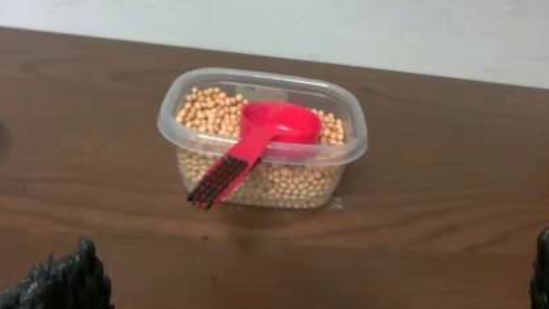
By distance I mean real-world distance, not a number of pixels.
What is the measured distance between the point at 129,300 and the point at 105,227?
2.68 inches

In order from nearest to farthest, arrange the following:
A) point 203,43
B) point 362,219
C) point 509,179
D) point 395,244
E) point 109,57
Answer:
1. point 395,244
2. point 362,219
3. point 509,179
4. point 109,57
5. point 203,43

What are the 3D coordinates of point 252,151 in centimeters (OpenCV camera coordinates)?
(-1.3, -0.2, 27.7)

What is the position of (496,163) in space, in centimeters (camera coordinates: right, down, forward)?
(23.5, 1.0, 43.8)

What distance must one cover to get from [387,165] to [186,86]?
0.669 ft

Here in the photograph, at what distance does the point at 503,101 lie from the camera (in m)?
0.57

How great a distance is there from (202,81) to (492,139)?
1.093 ft

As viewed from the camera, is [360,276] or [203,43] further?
[203,43]

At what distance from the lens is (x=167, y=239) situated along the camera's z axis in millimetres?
317

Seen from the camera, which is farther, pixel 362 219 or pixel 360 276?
pixel 362 219

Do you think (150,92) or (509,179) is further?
(150,92)

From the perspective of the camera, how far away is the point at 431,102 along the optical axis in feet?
1.77

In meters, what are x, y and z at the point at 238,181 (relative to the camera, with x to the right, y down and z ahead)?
(-0.020, 0.015, 0.252)

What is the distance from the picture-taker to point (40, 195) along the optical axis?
34.3 centimetres

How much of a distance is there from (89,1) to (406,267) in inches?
19.70

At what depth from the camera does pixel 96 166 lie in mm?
377

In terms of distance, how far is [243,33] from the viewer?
1.933 feet

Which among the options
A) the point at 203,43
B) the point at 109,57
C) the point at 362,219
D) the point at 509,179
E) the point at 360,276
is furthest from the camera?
the point at 203,43

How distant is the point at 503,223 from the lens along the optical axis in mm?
361

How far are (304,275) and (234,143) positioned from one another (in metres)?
0.10

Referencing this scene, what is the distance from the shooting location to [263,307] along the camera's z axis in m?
0.28

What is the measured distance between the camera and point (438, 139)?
46.5 centimetres

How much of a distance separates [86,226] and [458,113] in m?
0.43
